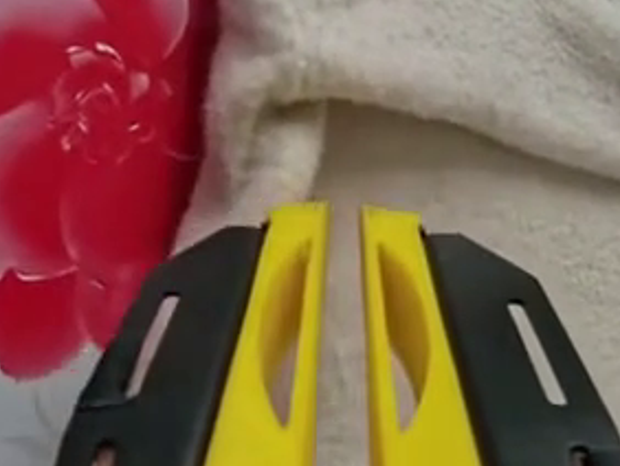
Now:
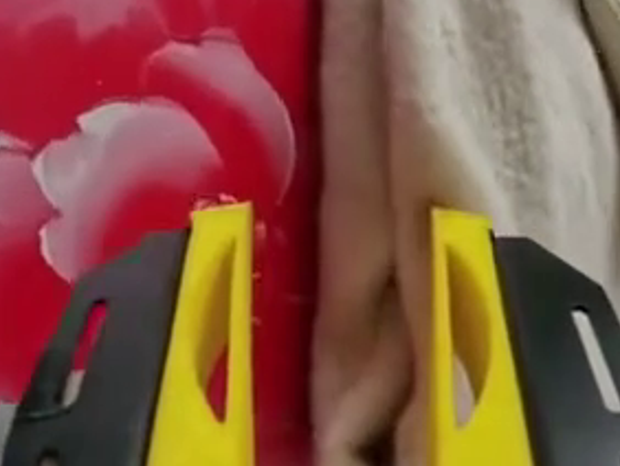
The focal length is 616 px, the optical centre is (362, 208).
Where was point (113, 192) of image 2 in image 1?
out of view
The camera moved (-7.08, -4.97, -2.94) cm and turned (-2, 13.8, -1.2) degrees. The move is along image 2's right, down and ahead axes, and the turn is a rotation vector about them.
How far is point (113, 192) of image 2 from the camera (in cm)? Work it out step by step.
Same point in image 1: out of view, so can't triangulate
Estimated depth: about 14.1 cm
